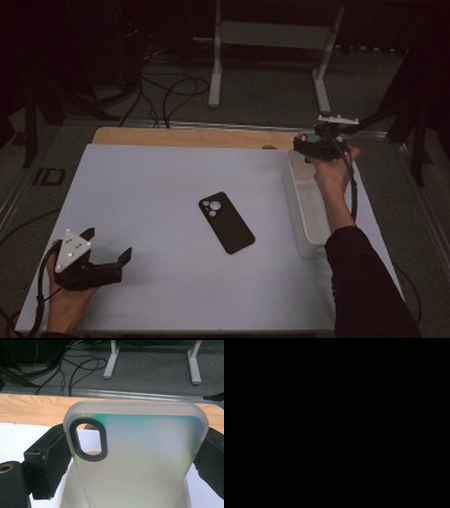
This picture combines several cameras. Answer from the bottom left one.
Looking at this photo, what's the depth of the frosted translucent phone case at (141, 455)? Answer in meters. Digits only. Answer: 0.08
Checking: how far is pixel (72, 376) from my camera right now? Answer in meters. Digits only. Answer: 1.42
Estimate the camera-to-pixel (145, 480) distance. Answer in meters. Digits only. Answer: 0.09
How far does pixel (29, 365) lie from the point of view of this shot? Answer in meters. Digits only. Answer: 1.49
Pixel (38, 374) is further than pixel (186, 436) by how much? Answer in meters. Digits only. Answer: 1.36
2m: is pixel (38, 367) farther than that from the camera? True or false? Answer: False
